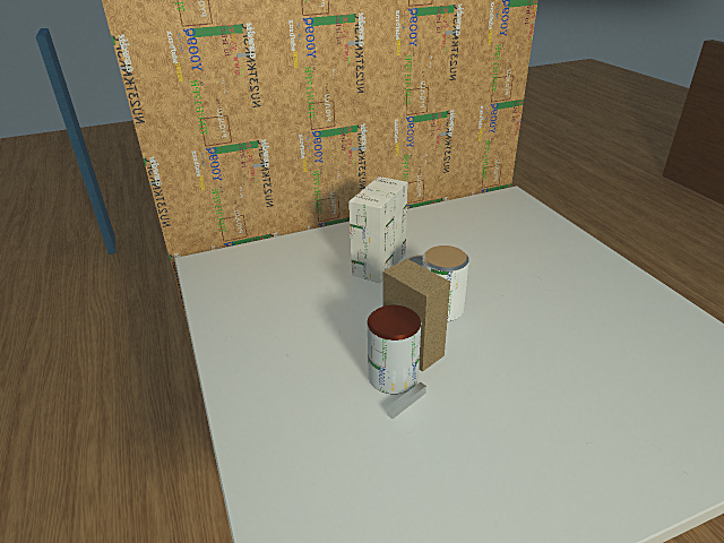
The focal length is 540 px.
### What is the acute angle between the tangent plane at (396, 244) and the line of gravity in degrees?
~0 deg

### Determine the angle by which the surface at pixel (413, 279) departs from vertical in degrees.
~89 deg

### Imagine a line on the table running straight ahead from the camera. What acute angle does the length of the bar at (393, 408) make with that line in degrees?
~48 deg

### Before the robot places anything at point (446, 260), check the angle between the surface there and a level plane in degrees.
~0 deg

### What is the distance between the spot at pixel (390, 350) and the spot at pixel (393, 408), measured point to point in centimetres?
~8.2 cm

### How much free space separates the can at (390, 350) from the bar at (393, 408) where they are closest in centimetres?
~0.6 cm

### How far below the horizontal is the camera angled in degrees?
~34 deg

